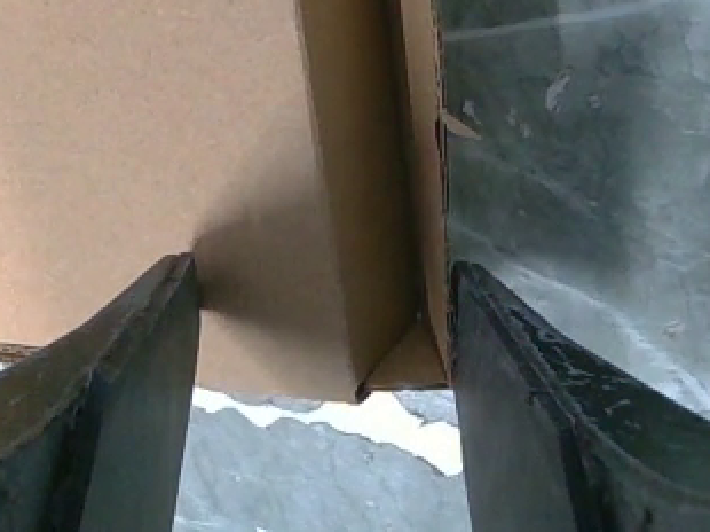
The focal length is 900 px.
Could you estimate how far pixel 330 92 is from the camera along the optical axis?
133mm

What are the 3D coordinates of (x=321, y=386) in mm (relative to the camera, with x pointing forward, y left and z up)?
(148, 5, -19)

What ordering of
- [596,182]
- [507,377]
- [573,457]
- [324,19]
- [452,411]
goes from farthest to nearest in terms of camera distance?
[452,411], [596,182], [324,19], [507,377], [573,457]

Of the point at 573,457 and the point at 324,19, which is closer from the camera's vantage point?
the point at 573,457

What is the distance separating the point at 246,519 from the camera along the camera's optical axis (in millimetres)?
215

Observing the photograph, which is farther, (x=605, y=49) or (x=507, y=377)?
(x=605, y=49)

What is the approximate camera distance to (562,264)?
0.159 meters

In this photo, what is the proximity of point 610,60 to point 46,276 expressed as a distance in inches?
4.23

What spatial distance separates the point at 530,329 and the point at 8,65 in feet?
0.331

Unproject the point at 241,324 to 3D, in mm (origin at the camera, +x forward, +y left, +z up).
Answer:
(151, 19, -9)

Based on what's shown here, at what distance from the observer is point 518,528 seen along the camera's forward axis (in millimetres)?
95

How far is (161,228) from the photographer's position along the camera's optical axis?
5.94 inches

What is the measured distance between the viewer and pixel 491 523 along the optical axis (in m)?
0.110

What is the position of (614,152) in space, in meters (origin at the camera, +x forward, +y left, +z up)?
(0.148, -0.043, 0.019)

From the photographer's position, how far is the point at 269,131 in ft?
0.442

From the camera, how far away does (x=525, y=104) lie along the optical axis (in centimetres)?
15.1

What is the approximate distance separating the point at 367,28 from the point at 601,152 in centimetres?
4.4

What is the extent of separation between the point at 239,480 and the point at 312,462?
2.2 centimetres

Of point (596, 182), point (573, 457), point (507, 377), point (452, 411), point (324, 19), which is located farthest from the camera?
point (452, 411)

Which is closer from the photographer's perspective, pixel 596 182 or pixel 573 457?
pixel 573 457

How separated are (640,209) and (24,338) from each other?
0.387 feet

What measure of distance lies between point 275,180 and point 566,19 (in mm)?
54

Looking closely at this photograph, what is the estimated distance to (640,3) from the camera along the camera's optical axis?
0.137 m
